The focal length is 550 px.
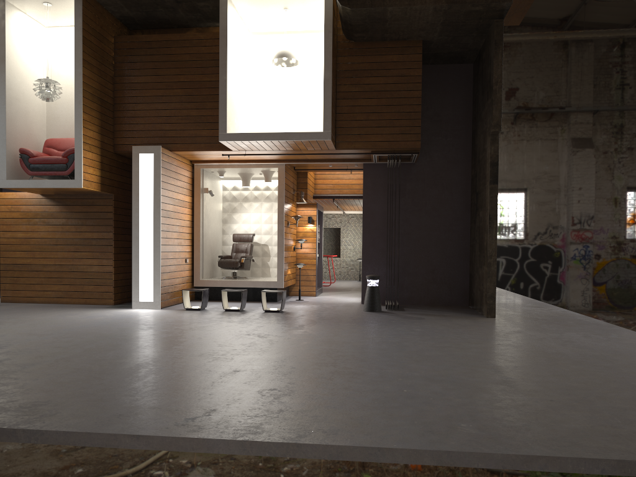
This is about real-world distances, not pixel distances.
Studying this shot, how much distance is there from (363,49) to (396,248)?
4.05 meters

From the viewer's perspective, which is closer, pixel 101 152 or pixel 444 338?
pixel 444 338

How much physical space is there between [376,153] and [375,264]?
252 centimetres

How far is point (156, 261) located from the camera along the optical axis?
34.2 feet

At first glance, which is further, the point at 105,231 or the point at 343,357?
the point at 105,231

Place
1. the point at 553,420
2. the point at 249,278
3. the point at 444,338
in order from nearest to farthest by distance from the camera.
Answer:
the point at 553,420 < the point at 444,338 < the point at 249,278

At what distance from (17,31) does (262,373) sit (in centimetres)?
899

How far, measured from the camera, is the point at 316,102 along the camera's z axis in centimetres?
1125

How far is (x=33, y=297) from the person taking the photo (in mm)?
11246

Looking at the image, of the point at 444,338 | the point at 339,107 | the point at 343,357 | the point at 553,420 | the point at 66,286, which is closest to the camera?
the point at 553,420

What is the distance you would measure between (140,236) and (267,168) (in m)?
3.12

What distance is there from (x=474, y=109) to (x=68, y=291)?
9066 mm

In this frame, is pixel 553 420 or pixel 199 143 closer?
pixel 553 420

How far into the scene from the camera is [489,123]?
31.5 ft

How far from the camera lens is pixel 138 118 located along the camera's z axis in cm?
1088

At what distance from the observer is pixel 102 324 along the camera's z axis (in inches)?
326

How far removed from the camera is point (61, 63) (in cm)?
1107

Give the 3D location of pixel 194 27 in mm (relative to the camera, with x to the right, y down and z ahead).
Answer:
(-2567, -4951, 11397)

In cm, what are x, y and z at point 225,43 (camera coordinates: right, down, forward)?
(-163, -392, 969)

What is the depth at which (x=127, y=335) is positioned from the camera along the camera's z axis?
23.8 ft

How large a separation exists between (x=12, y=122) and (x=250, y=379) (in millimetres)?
8128

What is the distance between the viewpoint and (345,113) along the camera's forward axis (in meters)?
10.4

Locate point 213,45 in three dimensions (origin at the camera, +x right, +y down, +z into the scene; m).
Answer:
(-2.02, -4.27, 10.66)
